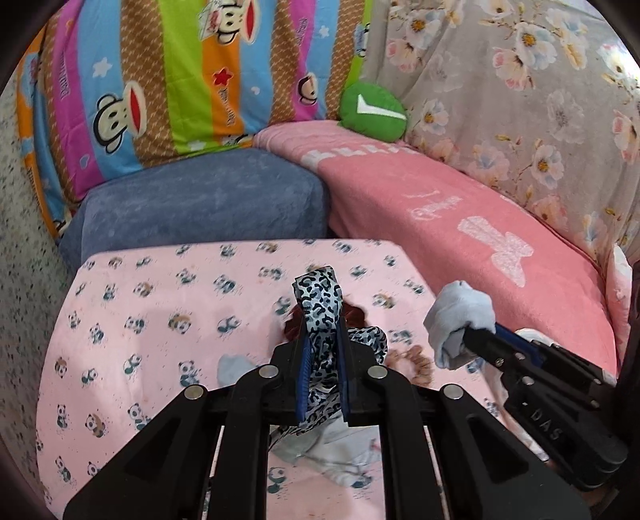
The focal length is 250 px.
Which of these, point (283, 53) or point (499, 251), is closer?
point (499, 251)

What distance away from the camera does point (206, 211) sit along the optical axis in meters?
0.51

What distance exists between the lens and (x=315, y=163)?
0.71 meters

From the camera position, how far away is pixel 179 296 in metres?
0.31

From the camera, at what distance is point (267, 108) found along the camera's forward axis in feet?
2.60

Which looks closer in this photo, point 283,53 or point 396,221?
point 396,221

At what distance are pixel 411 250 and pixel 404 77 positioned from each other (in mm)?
967

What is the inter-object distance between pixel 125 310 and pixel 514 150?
127.1 centimetres

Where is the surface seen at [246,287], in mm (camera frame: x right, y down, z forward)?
(-116, 37, 348)

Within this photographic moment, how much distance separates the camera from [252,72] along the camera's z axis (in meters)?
0.63

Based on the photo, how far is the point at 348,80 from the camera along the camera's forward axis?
0.95 meters

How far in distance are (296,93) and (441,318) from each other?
1.00 meters

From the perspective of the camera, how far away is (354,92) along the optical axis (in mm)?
980

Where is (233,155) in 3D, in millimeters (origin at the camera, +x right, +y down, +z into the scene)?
(-336, -390, 792)

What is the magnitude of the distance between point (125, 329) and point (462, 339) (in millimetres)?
391

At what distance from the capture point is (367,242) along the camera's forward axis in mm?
491

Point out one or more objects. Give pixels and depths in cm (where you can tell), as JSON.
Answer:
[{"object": "blue cushion", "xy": [208, 200], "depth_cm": 53.8}, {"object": "pink panda-print table", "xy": [132, 304], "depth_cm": 28.3}, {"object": "pink blanket", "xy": [459, 224], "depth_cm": 53.2}, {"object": "floral sheet", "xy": [520, 99]}, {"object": "green cushion", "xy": [372, 112], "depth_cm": 100.1}, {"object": "black-and-white leopard-print scrunchie", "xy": [320, 304], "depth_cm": 12.0}]

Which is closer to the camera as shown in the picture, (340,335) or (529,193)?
(340,335)
